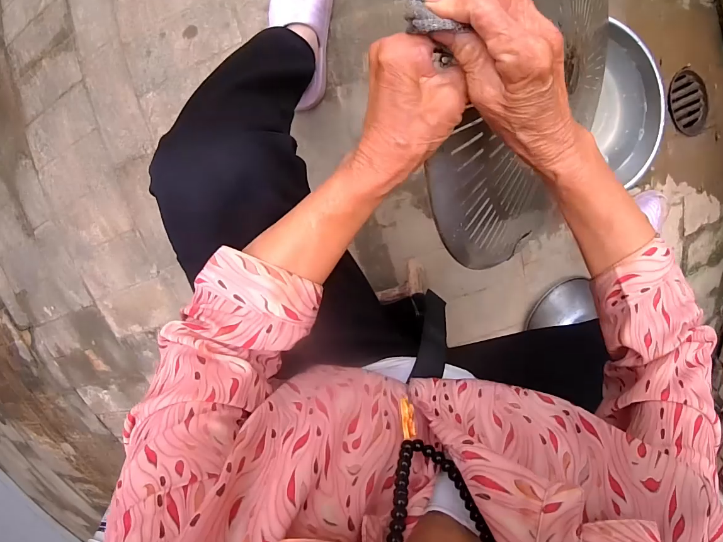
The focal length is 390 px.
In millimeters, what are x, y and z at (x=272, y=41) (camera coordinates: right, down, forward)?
(-118, -290, 424)

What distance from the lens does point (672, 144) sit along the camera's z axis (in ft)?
2.054

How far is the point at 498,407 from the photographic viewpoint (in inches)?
10.24

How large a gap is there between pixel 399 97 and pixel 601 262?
0.178 meters

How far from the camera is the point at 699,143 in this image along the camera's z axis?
61.4 cm

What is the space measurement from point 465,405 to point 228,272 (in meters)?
0.194

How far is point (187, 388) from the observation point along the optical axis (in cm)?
21.4

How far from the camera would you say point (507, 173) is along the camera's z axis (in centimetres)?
34.5

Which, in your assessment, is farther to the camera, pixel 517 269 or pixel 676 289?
pixel 517 269

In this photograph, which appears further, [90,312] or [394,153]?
[90,312]

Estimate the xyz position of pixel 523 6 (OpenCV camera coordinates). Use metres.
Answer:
(0.087, -0.142, 0.161)

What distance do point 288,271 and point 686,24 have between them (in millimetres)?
957

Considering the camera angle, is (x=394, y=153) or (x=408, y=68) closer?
(x=408, y=68)

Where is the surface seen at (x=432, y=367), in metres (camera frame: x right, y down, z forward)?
(0.068, 0.095, 0.368)

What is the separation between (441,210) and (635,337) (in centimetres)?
18.3

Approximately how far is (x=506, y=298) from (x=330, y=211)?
0.618 meters

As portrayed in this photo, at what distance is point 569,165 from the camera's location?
0.683ft

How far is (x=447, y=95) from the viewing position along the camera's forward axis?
20.6cm

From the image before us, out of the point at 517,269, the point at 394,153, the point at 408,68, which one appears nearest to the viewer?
the point at 408,68

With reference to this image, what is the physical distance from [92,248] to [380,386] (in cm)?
76.8

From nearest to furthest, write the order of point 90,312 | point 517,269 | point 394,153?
1. point 394,153
2. point 517,269
3. point 90,312

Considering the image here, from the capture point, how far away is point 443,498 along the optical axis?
191mm

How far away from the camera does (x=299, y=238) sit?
9.61 inches
